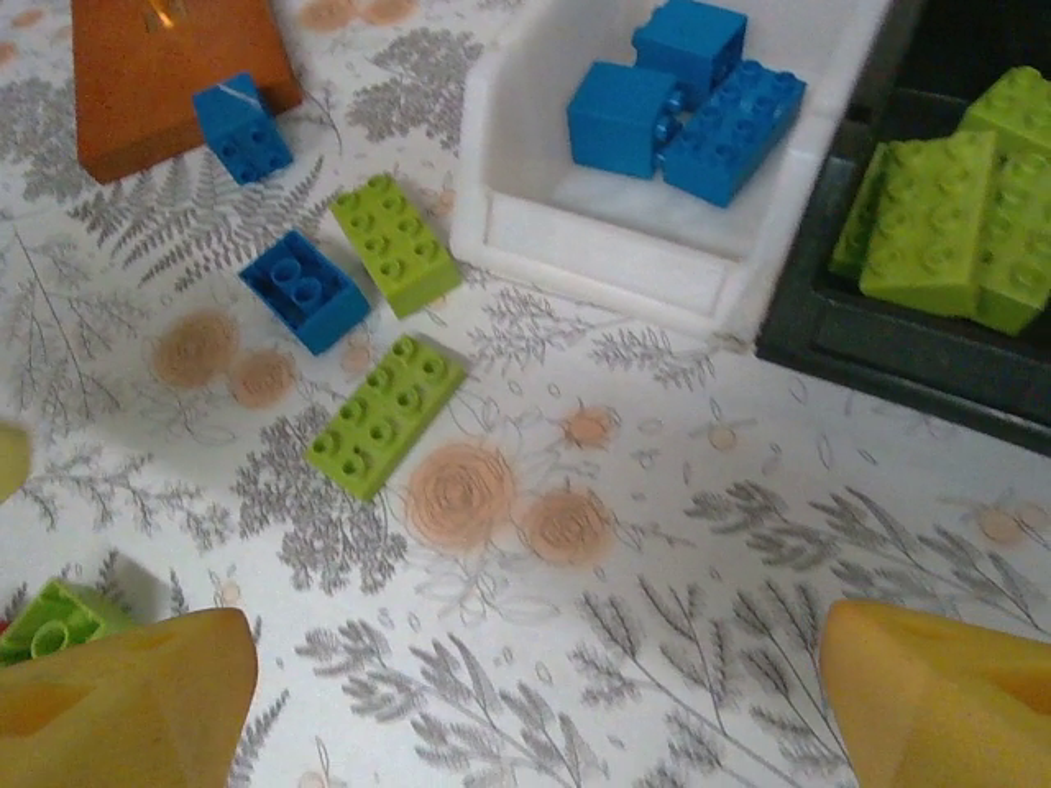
Q: With the gripper camera view in mind, would the small green lego at 414,270 be wider than 0.6in? Answer yes or no.
A: yes
Q: Which way across the photo must the black container at 979,378 be dragged so that it reaches the small green lego at 414,270? Answer right or left.
A: left
